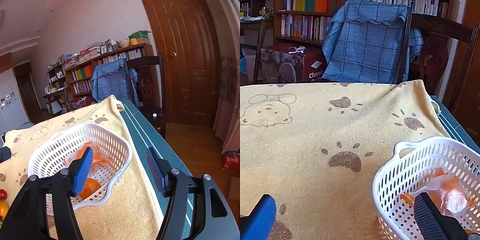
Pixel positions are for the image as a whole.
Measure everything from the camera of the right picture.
What's the depth of the white basket located at [419, 150] in this frame? I need it in millimetres.
243

Which is nearer to the camera, would you say: the yellow towel located at [284, 153] or the surface at [246, 32]?
yellow towel located at [284, 153]

Tell me the distance from the viewpoint to the surface at [419, 76]. I need it in millimetres.
1190

what is distance between the white basket located at [419, 150] and the yellow towel located at [284, 153]
I need it in millimetres.
183

What's the z-distance of the surface at [459, 232] from the camera? I need it in millimetres.
74

how far away is the surface at [309, 44] from the camera in this shot
I need it in millimetres.
1745

